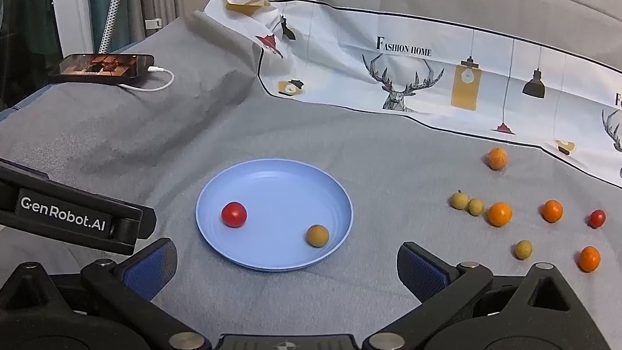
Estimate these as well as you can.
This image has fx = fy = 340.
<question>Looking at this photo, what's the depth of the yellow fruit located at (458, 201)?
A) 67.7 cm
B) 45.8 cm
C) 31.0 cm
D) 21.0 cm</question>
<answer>B</answer>
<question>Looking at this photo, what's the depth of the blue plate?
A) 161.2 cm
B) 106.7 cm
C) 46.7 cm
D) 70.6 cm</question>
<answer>C</answer>
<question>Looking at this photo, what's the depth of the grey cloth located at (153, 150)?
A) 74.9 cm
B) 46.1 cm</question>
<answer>B</answer>
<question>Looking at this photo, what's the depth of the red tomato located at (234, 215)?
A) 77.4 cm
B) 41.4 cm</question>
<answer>B</answer>
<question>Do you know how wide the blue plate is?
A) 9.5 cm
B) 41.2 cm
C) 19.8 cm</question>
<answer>C</answer>
